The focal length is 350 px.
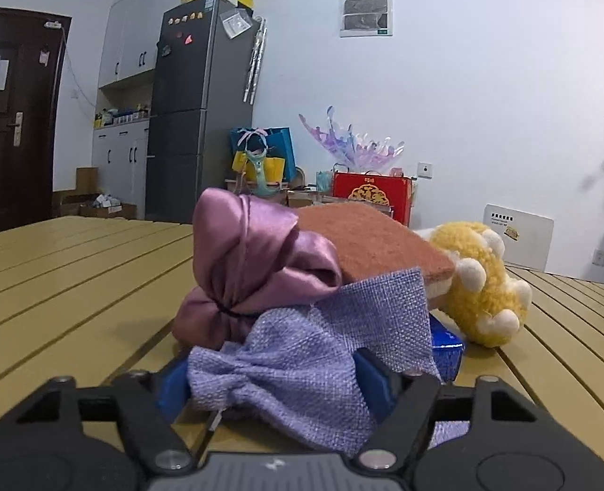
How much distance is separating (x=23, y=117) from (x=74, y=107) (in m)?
0.57

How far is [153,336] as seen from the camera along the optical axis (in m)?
0.20

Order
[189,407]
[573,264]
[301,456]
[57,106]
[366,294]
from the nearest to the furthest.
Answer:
[301,456] < [189,407] < [366,294] < [573,264] < [57,106]

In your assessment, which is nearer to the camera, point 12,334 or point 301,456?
point 301,456

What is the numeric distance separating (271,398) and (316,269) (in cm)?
6.2

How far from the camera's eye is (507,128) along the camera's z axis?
170.0 cm

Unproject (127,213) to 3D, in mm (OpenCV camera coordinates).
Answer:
(-1440, -287, 2659)

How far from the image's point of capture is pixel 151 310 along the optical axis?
0.24m

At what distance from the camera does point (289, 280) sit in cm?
15.2

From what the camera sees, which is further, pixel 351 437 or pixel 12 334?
pixel 12 334

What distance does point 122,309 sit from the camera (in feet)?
0.77

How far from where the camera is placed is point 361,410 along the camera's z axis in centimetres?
11.0

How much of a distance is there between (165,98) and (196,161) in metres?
0.56

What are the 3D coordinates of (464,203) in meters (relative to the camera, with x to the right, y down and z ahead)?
(0.948, -0.255, 1.878)

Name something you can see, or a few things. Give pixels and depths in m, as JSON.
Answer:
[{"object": "lilac woven cloth", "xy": [323, 358], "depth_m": 0.126}, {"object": "yellow plush toy", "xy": [478, 283], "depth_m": 0.197}, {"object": "mauve satin pouch", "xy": [257, 274], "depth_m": 0.154}]

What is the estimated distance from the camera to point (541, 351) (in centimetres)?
23.0

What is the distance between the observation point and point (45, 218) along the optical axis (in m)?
2.68

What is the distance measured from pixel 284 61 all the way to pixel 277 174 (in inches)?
35.53
